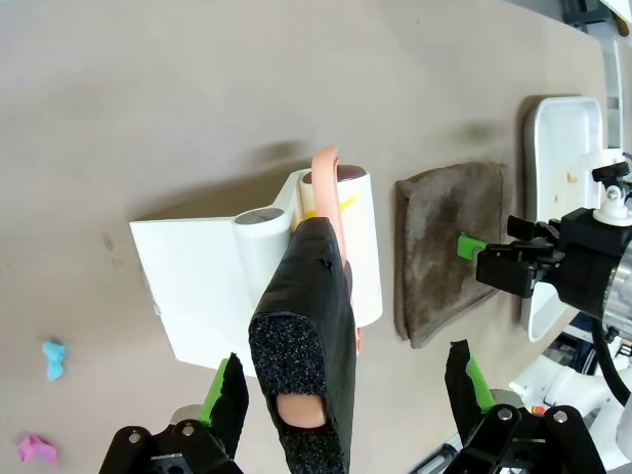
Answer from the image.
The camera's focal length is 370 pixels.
**Question:** Please tell me the depth of pixel (36,274) as seen from the camera.
**Answer:** 183 mm.

**Question:** Give me the range from the camera to pixel (373,352).
**Answer:** 344 mm.

**Question:** I'm trying to figure out if pixel (548,19) or pixel (402,268) is closer to the camera. Which?
**Answer:** Pixel (402,268).

**Question:** Range to pixel (229,162)?
**Answer:** 235 mm.

**Question:** what is distance of pixel (185,242) to the camera
**Answer:** 194 mm.

**Question:** So is pixel (162,135) further from the camera than 340 mm, would you say?
**Answer:** No.

